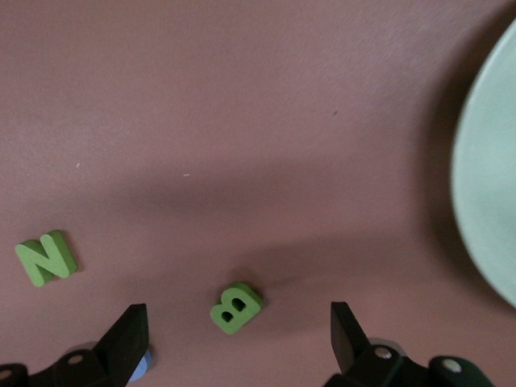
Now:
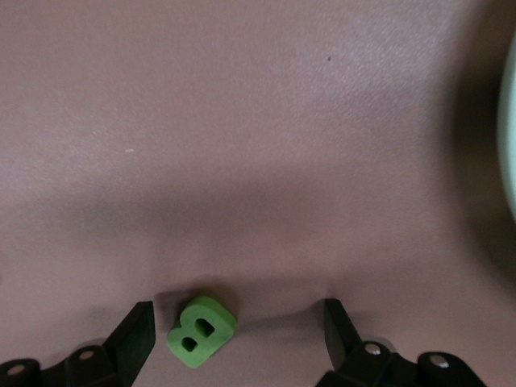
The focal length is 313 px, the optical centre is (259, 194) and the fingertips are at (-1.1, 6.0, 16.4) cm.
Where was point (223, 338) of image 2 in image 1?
[252, 312]
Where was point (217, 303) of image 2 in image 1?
[248, 287]
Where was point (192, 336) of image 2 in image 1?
[229, 311]
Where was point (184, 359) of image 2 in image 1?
[223, 328]
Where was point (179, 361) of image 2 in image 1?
[219, 329]
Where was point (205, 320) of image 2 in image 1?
[239, 299]
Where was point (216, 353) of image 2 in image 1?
[247, 323]
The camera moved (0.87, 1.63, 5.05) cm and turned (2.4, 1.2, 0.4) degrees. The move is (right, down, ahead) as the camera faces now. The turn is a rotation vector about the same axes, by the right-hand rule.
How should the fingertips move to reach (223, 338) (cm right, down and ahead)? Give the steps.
Match in image 1: (252, 312)
Lens distortion: small
Without the rotation = (252, 312) rotated by (-2.4, -1.2, -0.4) degrees = (246, 327)
Parallax in x = 246 − 223 = 23 px
Pixels from centre = 246 − 259 = -13 px
Depth = (focal length × move right − pixels from centre × move ahead) ÷ parallax = (313 × 0.87 − (-13) × 5.05) ÷ 23 = (272.31 − (-65.65)) ÷ 23 = 337.96 ÷ 23 = 14.7 cm
Right of the camera = (x − centre x) × depth ÷ focal length = (223 − 259) × 14.7 ÷ 313 = -1.7 cm
Down from the camera = (y − centre y) × depth ÷ focal length = (338 − 194) × 14.7 ÷ 313 = 6.8 cm
Offset = (right, down, depth) − fingertips = (-1.7, 6.8, 14.7) − (-1.1, 6.0, 16.4) = (-0.6, 0.8, -1.7) cm
Between the fingers? yes
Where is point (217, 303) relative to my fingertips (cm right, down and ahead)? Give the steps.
Match in image 1: (248, 287)
Lens distortion: small
Without the rotation = (248, 287) rotated by (-2.4, -1.2, -0.4) degrees = (242, 302)
Parallax in x = 242 − 217 = 25 px
Pixels from centre = 242 − 259 = -17 px
Depth = (focal length × move right − pixels from centre × move ahead) ÷ parallax = (313 × 0.87 − (-17) × 5.05) ÷ 25 = (272.31 − (-85.85)) ÷ 25 = 358.16 ÷ 25 = 14.3 cm
Right of the camera = (x − centre x) × depth ÷ focal length = (217 − 259) × 14.3 ÷ 313 = -1.9 cm
Down from the camera = (y − centre y) × depth ÷ focal length = (303 − 194) × 14.3 ÷ 313 = 5.0 cm
Offset = (right, down, depth) − fingertips = (-1.9, 5.0, 14.3) − (-1.1, 6.0, 16.4) = (-0.8, -1.0, -2.1) cm
Between the fingers? maybe
